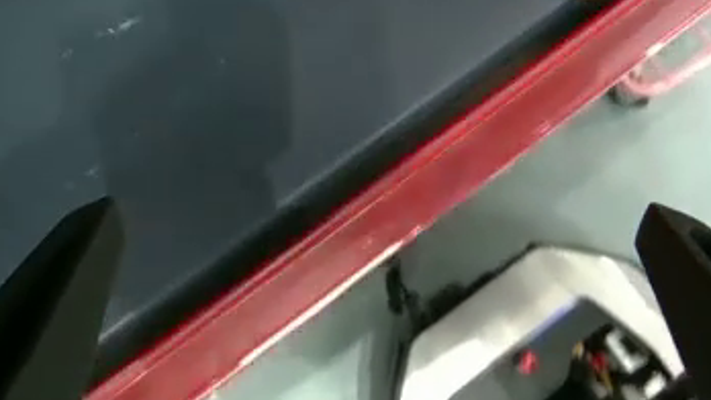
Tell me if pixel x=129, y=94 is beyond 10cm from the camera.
yes
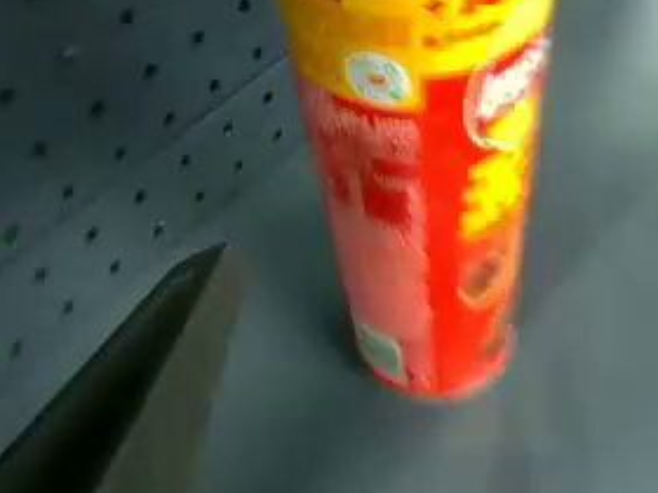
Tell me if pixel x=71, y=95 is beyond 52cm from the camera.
no
